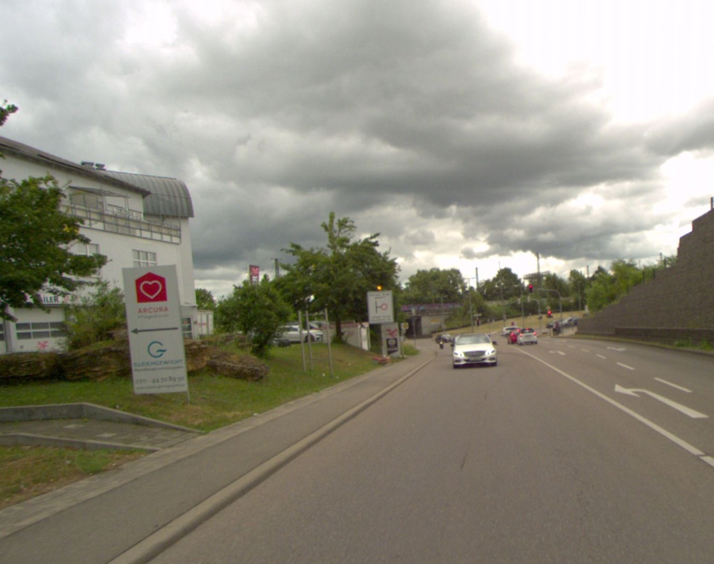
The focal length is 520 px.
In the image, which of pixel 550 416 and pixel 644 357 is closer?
pixel 550 416

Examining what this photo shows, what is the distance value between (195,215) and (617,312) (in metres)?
37.3

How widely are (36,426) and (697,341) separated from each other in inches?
894

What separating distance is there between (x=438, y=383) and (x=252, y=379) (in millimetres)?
5479

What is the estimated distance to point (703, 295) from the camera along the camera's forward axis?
20449mm

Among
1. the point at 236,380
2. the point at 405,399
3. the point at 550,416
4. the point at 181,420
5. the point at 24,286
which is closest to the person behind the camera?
the point at 550,416

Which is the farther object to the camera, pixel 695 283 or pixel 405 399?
pixel 695 283

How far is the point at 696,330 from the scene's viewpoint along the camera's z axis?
2079 centimetres

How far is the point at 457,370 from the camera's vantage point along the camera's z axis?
2091 cm

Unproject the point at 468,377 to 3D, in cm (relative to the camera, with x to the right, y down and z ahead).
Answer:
(396, 332, 1742)

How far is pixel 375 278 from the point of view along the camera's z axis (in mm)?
31758

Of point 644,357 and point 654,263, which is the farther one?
point 654,263

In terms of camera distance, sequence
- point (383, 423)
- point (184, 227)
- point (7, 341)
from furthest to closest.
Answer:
point (184, 227), point (7, 341), point (383, 423)

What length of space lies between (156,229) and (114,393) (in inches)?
1325

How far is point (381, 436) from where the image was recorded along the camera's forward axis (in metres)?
8.33

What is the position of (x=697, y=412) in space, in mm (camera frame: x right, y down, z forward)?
(6000, 2288, 7823)

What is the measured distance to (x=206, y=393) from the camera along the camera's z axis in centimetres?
1254

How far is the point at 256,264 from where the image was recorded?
59.6 m

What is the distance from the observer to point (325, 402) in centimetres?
1292

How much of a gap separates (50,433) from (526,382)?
11.1 metres

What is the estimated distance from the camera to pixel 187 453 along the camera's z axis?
8.13 metres

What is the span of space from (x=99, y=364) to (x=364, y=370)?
481 inches

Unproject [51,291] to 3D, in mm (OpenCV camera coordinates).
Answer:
(-5925, 305, 12587)
